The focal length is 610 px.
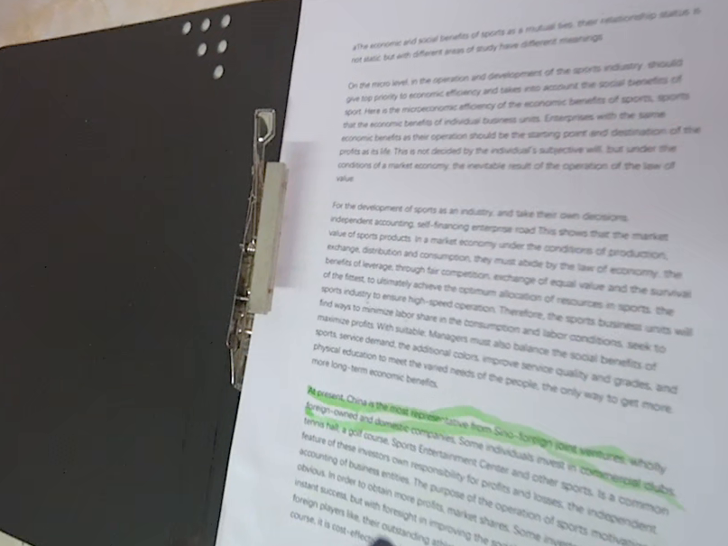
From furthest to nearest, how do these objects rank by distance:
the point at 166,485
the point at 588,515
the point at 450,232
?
1. the point at 166,485
2. the point at 450,232
3. the point at 588,515

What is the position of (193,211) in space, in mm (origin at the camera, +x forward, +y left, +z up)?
(330, 98, 33)

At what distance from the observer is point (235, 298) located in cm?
30.8

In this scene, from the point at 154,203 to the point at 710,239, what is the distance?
269mm

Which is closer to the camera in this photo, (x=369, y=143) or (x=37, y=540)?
(x=369, y=143)

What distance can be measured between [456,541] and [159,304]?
186mm

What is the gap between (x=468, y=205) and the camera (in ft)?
0.90

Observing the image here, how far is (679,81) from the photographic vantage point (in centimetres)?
25.2

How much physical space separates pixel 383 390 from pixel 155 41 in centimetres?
24.7

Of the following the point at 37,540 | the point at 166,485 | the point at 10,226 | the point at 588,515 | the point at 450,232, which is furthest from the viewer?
the point at 10,226

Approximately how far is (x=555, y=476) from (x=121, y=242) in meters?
0.25

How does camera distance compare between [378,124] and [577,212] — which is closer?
[577,212]

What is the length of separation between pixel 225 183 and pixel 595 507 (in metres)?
0.22

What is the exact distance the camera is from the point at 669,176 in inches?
9.81

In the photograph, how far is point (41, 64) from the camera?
402 mm

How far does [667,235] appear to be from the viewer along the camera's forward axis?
247 mm

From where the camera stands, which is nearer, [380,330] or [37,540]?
[380,330]

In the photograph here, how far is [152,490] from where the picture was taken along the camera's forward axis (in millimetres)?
314

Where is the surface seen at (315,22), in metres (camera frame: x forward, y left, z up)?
(0.317, 0.028, 0.127)

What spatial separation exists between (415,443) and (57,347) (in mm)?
228

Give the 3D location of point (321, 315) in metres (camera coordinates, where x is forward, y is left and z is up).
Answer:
(0.292, 0.023, -0.018)

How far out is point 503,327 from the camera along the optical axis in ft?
0.86

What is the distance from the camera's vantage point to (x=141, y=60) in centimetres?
36.5
